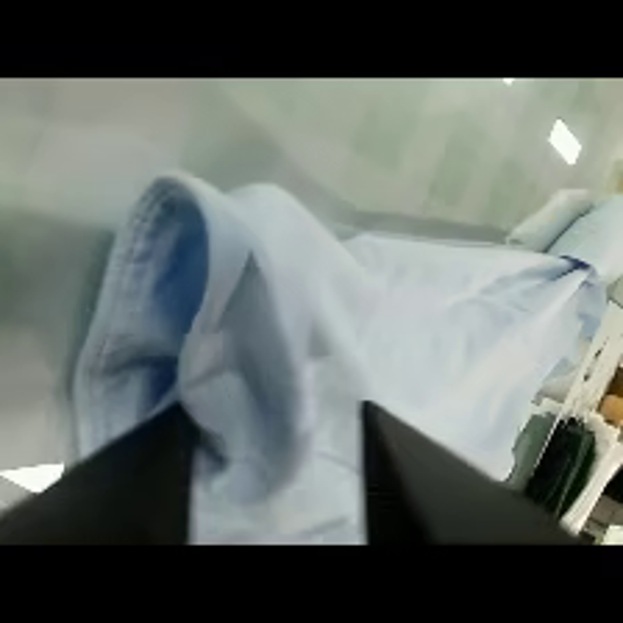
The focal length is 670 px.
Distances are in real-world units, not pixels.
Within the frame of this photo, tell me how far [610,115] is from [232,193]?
1.343 feet

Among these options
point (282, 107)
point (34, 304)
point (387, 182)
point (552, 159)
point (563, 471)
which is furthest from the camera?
point (563, 471)

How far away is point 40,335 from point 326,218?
0.381 feet

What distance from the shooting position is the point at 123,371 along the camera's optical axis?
0.588 feet

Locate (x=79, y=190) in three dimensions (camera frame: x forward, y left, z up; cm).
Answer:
(15.1, 4.8, 3.0)

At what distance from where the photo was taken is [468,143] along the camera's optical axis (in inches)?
12.34

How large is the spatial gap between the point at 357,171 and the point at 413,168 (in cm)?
4.4

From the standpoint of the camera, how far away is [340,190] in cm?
24.0

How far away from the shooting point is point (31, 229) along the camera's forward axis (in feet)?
0.48

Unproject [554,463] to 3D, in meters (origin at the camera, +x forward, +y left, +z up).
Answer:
(1.033, -0.409, -0.218)

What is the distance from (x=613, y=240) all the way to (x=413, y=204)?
307 millimetres

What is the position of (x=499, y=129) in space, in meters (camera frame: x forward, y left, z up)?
(0.337, -0.105, 0.097)

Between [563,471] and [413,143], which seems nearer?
[413,143]

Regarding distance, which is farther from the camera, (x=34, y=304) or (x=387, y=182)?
(x=387, y=182)

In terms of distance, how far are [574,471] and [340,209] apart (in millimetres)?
927

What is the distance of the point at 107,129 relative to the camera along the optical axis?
151mm

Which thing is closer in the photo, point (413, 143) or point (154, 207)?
point (154, 207)

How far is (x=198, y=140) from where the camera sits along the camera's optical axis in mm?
175

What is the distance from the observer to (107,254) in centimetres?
16.5

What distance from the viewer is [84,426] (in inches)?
7.08

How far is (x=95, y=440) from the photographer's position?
0.18 m

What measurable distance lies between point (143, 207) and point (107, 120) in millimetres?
24

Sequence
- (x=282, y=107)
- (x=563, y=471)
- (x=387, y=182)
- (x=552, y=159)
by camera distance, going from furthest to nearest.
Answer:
(x=563, y=471) > (x=552, y=159) > (x=387, y=182) > (x=282, y=107)
